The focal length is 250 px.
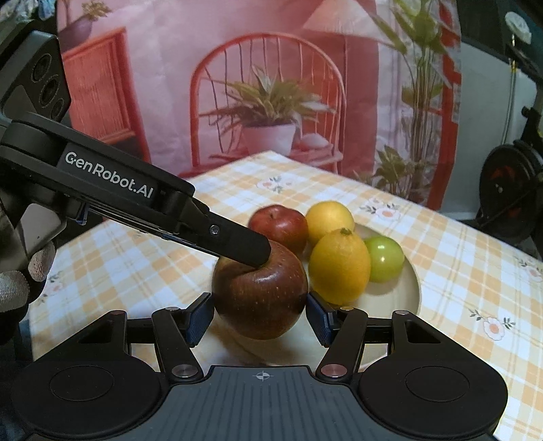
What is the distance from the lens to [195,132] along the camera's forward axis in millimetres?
591

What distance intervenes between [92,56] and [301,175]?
598 millimetres

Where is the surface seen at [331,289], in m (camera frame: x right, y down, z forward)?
(0.057, 0.042, 0.195)

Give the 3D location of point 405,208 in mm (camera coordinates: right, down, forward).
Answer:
(234, -46, 357)

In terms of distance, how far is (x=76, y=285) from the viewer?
26.8 cm

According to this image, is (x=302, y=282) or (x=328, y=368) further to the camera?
(x=302, y=282)

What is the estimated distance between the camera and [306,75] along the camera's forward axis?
53.8cm

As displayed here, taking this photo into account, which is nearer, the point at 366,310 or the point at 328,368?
the point at 328,368

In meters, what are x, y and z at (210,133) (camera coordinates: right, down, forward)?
(-0.126, -0.263, 0.599)

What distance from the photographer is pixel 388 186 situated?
2.507ft

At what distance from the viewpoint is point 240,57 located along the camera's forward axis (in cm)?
49.2

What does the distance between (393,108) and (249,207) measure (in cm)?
58.5

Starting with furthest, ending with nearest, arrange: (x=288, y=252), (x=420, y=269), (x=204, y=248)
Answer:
(x=420, y=269)
(x=288, y=252)
(x=204, y=248)

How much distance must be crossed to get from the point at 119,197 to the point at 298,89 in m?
0.621

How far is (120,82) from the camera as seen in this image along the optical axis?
46.5cm

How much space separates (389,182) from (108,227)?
80.5 cm

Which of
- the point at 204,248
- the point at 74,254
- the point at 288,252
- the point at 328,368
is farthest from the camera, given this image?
the point at 74,254

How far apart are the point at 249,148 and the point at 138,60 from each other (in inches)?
14.86

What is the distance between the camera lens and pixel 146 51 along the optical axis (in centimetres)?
43.7

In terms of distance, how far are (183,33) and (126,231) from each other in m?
0.476

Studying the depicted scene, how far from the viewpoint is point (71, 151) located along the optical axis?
0.205ft

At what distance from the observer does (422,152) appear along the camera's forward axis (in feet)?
2.287

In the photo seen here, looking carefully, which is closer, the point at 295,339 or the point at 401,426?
the point at 401,426
